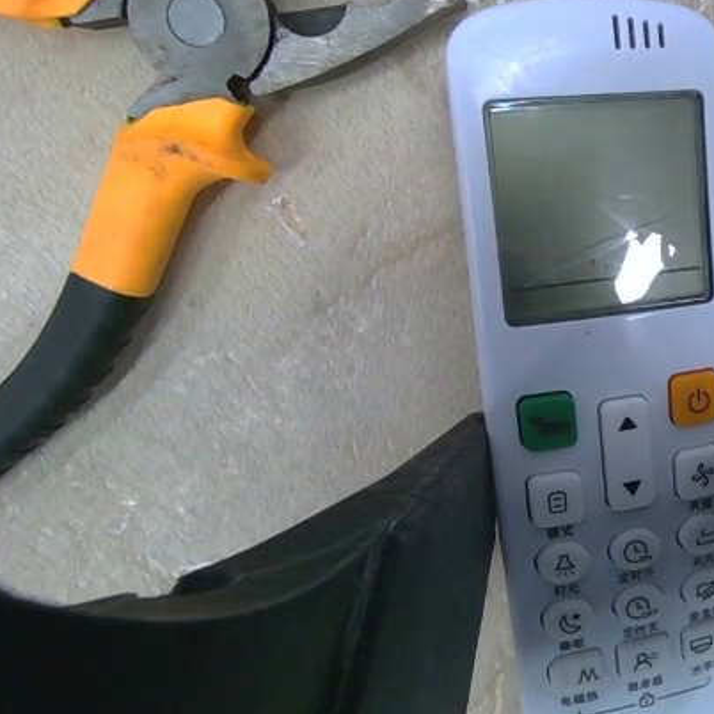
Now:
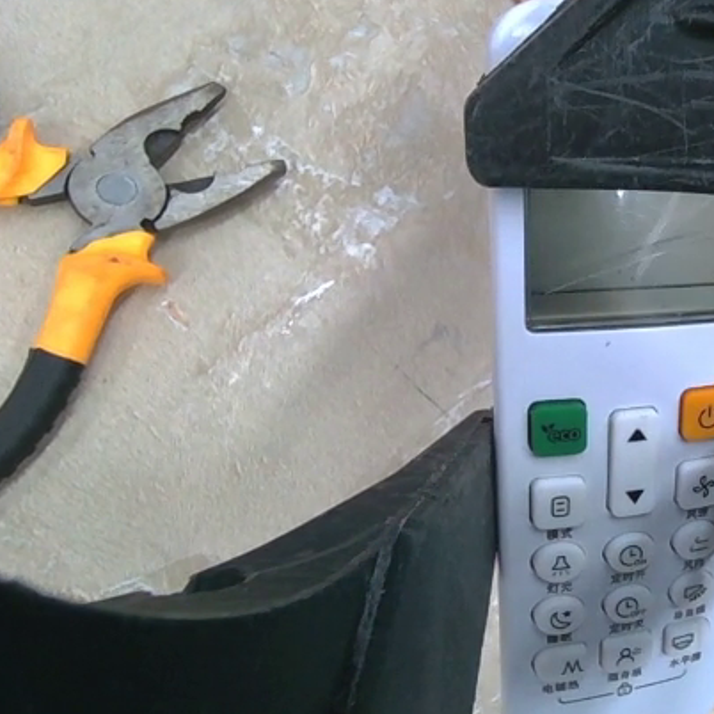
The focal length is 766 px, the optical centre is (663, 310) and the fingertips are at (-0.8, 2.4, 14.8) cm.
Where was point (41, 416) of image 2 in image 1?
[76, 368]
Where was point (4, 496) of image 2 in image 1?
[71, 434]
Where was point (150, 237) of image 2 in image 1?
[240, 108]
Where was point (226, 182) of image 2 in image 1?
[364, 21]
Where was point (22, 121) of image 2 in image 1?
out of view
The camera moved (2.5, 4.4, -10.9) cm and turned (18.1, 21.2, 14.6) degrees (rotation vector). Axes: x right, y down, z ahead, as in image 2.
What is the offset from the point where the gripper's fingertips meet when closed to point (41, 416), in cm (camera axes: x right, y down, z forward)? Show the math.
Match in image 1: (76, 368)
Lens distortion: small
Without the rotation = (76, 368) rotated by (-18.1, -21.2, -14.6) degrees = (-665, 1065)
Disparity in x = -665 - 41 = -706 px
Pixels from centre = -665 - 663 = -1328 px
Depth = (focal length * move right - pixels from centre * move ahead) / disparity = (766 * 2.5 - (-1328) * (-10.9)) / (-706) = (1915 - 14475.2) / (-706) = -12560.2 / (-706) = 17.8 cm
Right of the camera ~ -14.7 cm
Down from the camera ~ 2.5 cm
Offset = (right, down, depth) - fingertips = (-14.7, 2.5, 17.8) - (-0.8, 2.4, 14.8) = (-13.9, 0.1, 3.0) cm
Would closing now pinch that exact spot? no
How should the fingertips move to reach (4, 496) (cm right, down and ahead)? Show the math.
Match in image 1: (71, 434)
Lens distortion: small
Without the rotation = (71, 434) rotated by (-18.1, -21.2, -14.6) degrees = (-697, 1213)
Disparity in y = 1213 - 496 = 717 px
Pixels from centre = 1213 - 310 = 903 px
Depth = (focal length * move down - pixels from centre * move ahead) / disparity = (766 * 4.4 - 903 * (-10.9)) / 717 = (3370.4 - (-9842.7)) / 717 = 13213.1 / 717 = 18.4 cm
Right of the camera ~ -16.1 cm
Down from the camera ~ 4.5 cm
Offset = (right, down, depth) - fingertips = (-16.1, 4.5, 18.4) - (-0.8, 2.4, 14.8) = (-15.3, 2.1, 3.6) cm
Would closing now pinch that exact spot? no
